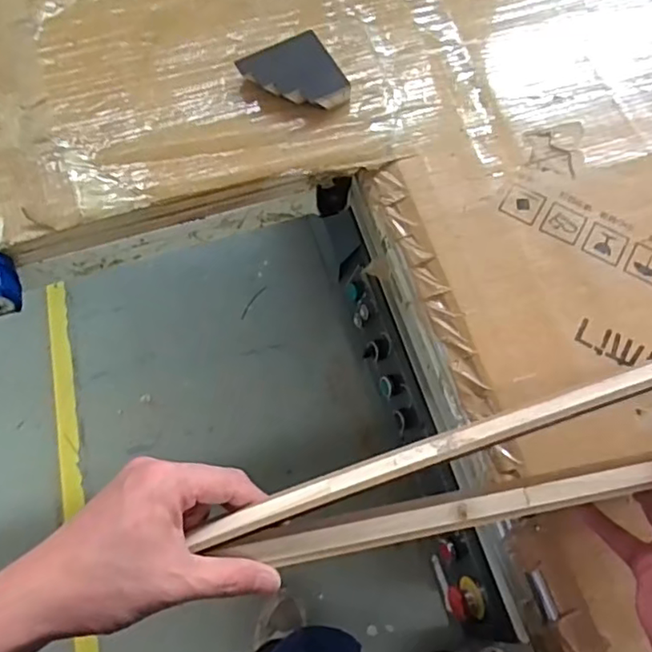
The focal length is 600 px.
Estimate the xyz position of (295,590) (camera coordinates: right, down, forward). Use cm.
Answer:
(-6.3, 55.3, 124.7)

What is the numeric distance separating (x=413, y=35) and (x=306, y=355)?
3.051 ft

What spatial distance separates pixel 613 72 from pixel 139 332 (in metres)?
1.18

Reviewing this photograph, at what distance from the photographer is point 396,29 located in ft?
2.16

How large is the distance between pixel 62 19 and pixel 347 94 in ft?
1.07

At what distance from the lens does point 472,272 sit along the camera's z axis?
551mm

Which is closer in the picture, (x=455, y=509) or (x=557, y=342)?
(x=455, y=509)

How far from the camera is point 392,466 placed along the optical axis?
1.145 ft

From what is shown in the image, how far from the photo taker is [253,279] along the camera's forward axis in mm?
1522

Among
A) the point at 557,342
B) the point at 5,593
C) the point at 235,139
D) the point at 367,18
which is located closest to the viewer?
the point at 5,593

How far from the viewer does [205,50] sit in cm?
64.0

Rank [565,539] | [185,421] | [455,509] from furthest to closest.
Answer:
[185,421] > [565,539] > [455,509]

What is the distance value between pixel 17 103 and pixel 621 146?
0.62 meters

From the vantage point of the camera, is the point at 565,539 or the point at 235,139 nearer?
the point at 565,539

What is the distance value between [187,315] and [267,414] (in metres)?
0.32

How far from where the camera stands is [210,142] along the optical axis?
599 millimetres

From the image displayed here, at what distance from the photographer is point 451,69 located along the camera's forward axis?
630 mm

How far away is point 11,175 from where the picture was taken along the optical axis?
58.9 cm

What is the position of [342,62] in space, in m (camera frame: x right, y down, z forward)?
(0.017, -0.281, 0.636)

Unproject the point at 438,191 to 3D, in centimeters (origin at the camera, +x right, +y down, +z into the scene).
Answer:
(11.0, -13.2, 58.2)

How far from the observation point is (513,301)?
54.1 cm

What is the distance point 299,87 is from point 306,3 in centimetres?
12.8

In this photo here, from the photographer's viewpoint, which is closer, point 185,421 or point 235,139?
point 235,139
